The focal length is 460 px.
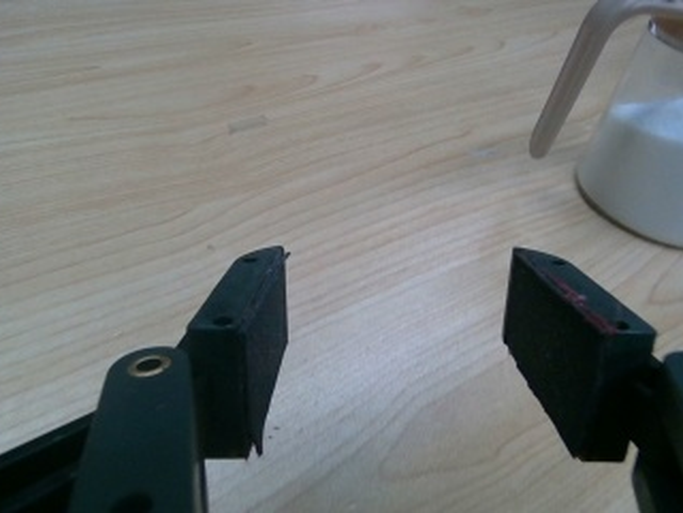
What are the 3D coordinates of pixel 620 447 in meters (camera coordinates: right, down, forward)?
(0.045, 0.031, 0.072)

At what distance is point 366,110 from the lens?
0.877ft

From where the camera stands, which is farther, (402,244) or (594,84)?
(594,84)

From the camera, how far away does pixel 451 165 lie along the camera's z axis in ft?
0.77

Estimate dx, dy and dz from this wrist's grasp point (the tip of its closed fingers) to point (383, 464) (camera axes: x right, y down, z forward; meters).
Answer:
(-0.001, 0.050, 0.015)

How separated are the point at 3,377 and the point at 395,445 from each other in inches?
4.66

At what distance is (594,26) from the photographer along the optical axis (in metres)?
0.17

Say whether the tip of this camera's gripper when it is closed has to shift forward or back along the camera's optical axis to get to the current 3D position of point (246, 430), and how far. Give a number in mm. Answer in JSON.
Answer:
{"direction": "back", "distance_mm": 38}

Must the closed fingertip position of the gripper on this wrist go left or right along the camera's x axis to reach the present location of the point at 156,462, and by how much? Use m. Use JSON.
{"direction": "left", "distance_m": 0.032}

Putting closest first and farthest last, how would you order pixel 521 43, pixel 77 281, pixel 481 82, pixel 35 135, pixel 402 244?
pixel 77 281, pixel 402 244, pixel 35 135, pixel 481 82, pixel 521 43

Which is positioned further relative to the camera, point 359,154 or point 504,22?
point 504,22

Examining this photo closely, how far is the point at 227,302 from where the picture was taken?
79mm

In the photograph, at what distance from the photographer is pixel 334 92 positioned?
28.0cm

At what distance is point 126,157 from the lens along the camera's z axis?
0.22m

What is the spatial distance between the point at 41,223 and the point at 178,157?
0.07m

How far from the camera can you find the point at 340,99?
275 millimetres

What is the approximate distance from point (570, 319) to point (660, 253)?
0.16 metres

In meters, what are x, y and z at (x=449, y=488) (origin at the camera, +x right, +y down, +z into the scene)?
(0.030, 0.063, 0.125)

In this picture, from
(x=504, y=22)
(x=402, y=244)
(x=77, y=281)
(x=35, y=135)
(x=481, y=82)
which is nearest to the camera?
(x=77, y=281)

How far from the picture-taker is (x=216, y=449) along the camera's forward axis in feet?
0.25

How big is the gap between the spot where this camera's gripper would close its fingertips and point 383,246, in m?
0.08

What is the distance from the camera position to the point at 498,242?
196mm

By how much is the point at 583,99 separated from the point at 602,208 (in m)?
0.12

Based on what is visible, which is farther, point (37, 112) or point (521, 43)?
point (521, 43)

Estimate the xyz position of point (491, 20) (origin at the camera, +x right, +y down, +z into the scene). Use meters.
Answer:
(0.130, -0.203, 0.393)

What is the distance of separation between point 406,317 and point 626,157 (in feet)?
0.40

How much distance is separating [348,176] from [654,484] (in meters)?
0.18
